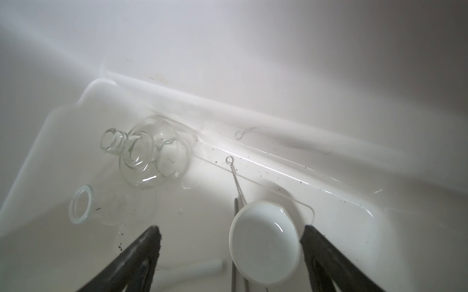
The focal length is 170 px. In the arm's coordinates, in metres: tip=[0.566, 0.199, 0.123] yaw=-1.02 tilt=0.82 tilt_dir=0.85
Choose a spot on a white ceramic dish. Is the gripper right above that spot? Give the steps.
White ceramic dish: pixel (264, 237)
Spot straight below the gripper: (254, 220)
Offset right in the image ≈ 0.008 m
Offset up in the image ≈ -0.016 m
Image right, in the arm's axes = (cos(yaw), sin(yaw)) = (cos(-1.02), sin(-1.02)) = (0.523, -0.852)
Image up, in the arm's axes = (-sin(yaw), cos(yaw)) = (0.852, 0.523)
Move = offset right × image right + offset up × image up = 0.008 × (0.523, -0.852) + (-0.016) × (0.852, 0.523) = (-0.009, -0.015) m
Goal = tip + move = (0.566, 0.199) + (-0.009, -0.015) = (0.557, 0.184) m
Distance to move = √((-0.009)² + (-0.015)²) = 0.017 m
Lined up (within 0.02 m)? 0.017 < 0.02, so yes
